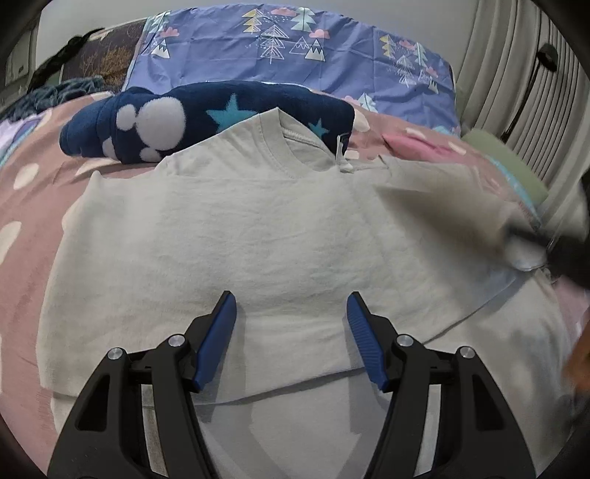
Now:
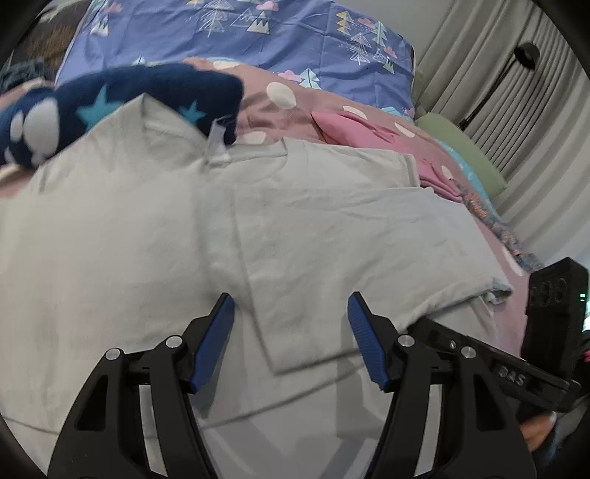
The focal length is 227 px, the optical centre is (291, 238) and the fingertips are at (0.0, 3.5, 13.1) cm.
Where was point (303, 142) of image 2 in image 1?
[395, 158]
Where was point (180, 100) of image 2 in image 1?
[308, 117]
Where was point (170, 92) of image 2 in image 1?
[298, 108]
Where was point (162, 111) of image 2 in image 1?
[295, 123]
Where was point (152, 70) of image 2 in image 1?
[274, 88]
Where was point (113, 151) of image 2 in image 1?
[255, 150]
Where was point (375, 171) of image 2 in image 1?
[453, 181]
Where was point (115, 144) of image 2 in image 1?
[256, 145]
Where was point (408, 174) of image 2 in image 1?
[476, 184]
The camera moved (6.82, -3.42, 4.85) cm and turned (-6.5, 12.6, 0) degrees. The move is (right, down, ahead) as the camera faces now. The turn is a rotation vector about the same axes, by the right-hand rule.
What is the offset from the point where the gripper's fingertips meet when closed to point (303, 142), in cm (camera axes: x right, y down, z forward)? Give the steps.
In image 1: (395, 158)
Lens distortion: too large to triangulate
Depth by eye ~ 23.7 cm
Right of the camera ~ 1.3 cm
Down from the camera ~ -10.8 cm
From the fingertips = (right, down, depth) - fingertips = (1.3, -10.8, 23.7) - (0.0, 3.5, 13.1) = (1.3, -14.3, 10.6) cm
Between the fingers? no
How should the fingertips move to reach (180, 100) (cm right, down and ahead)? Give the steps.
In image 1: (308, 117)
Lens distortion: too large to triangulate
Depth by eye ~ 15.2 cm
Right of the camera ~ -9.6 cm
Down from the camera ~ -12.0 cm
From the fingertips = (right, down, depth) - fingertips = (-9.6, -12.0, 15.2) - (0.0, 3.5, 13.1) = (-9.6, -15.5, 2.1) cm
Between the fingers? no
